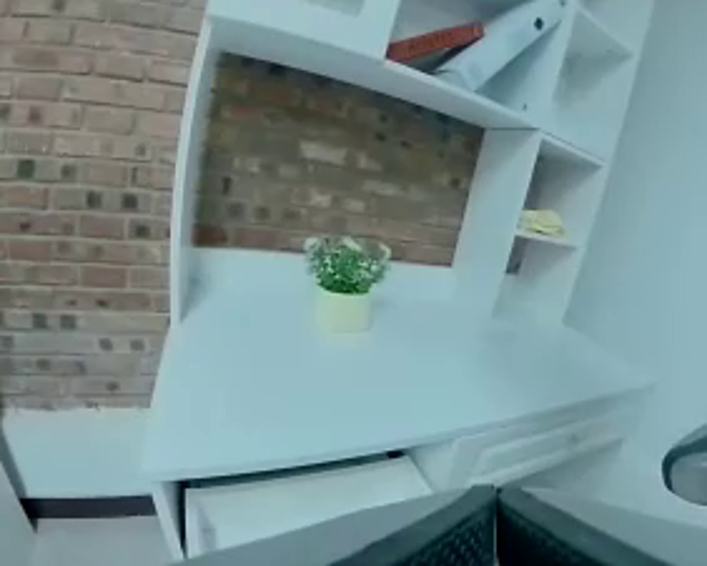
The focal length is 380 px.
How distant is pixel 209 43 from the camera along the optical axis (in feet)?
1.963

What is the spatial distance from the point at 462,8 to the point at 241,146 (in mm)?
657

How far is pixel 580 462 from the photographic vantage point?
893mm

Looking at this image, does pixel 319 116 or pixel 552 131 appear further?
pixel 319 116

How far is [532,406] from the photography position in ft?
1.889

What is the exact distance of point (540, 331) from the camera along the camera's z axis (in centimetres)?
93.4

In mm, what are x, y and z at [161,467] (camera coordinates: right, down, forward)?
(-216, 190, 395)

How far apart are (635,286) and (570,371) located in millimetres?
561

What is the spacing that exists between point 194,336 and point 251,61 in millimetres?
628

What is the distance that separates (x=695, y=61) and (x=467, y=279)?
106.9 cm

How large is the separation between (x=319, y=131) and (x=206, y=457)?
2.600ft

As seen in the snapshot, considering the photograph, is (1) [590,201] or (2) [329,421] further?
(1) [590,201]

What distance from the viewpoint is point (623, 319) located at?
104.5 centimetres

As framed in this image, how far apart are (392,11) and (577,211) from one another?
738 mm

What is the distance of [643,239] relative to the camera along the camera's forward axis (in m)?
0.986

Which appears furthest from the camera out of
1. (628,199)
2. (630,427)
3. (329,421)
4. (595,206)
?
(628,199)

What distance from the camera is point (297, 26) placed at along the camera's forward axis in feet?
1.921

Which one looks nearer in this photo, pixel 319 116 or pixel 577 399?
pixel 577 399

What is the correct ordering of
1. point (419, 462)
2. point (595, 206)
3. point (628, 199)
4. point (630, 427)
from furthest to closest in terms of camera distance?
point (628, 199)
point (595, 206)
point (630, 427)
point (419, 462)

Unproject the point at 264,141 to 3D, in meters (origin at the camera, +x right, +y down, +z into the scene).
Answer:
(-0.226, -0.339, 0.941)

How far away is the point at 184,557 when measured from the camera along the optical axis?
45.0 centimetres

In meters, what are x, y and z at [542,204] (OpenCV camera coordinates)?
(0.579, -0.261, 1.079)

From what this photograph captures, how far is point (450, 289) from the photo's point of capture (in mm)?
1093
